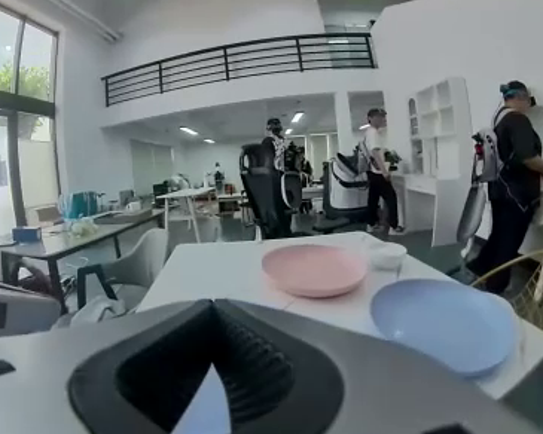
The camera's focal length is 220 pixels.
[INFO] straight-line distance the spot at pixel (380, 24) to the pink plate near (313, 269): 4.72 m.
[INFO] the pink plate near (313, 269) distance to camera: 0.58 m.
[INFO] more distant: the spot at pixel (48, 241) or the spot at pixel (403, 219): The spot at pixel (403, 219).
[INFO] farthest of the spot at pixel (262, 179) and the spot at pixel (380, 24): The spot at pixel (380, 24).
[INFO] range to the spot at pixel (211, 20): 3.60 m.
[INFO] the spot at pixel (220, 27) depth from viewpoint: 3.66 m.
